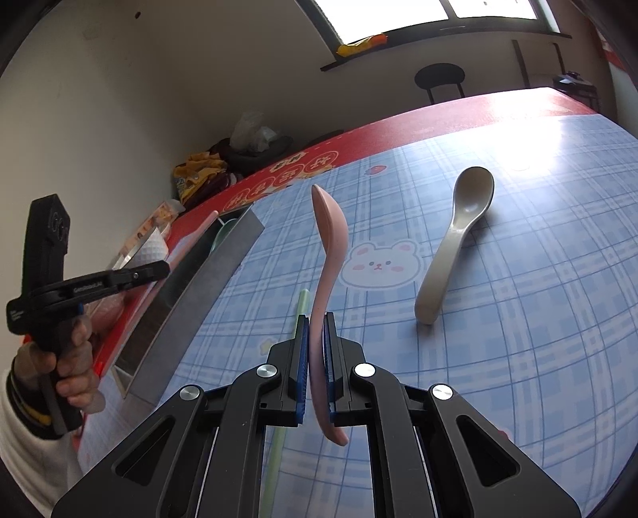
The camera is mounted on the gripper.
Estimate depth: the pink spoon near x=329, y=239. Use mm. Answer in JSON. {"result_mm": 123}
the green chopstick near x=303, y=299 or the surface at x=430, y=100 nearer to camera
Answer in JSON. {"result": "green chopstick near x=303, y=299"}
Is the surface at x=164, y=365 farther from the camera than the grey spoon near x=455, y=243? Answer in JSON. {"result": true}
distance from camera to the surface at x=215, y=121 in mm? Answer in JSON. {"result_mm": 1172}
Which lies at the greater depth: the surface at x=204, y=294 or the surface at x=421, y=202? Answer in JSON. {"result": "surface at x=204, y=294"}
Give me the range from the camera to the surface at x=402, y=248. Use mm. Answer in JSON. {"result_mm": 185}
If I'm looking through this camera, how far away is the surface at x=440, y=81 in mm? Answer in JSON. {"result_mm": 761}
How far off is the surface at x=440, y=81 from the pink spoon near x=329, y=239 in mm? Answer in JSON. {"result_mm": 1167}
